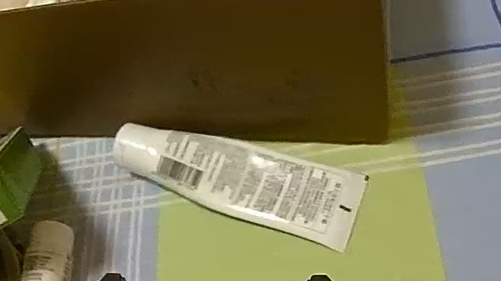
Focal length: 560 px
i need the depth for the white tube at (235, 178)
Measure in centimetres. 29.9
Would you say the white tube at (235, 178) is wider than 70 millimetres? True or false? false
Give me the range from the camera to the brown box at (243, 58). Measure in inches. 10.1
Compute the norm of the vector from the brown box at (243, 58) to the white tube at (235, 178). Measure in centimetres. 7.2
